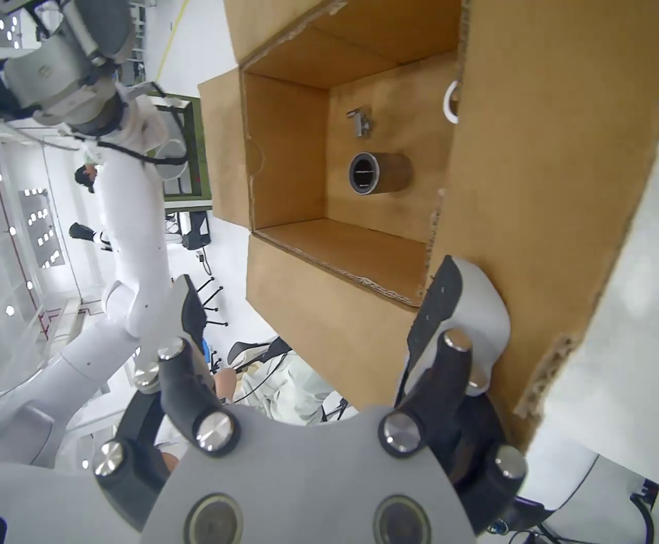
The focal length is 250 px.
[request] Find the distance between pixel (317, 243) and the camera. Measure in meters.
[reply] Around 0.339 meters.
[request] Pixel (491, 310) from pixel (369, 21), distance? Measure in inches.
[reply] Around 10.6 inches, point to point.
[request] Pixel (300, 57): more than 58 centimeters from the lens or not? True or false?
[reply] false
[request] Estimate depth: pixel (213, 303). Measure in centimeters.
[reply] It's roughly 337.9 centimeters from the lens.
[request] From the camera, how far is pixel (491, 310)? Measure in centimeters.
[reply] Estimated at 7.8 centimeters.
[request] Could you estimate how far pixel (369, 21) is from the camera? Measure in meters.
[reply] The depth is 0.208 meters.
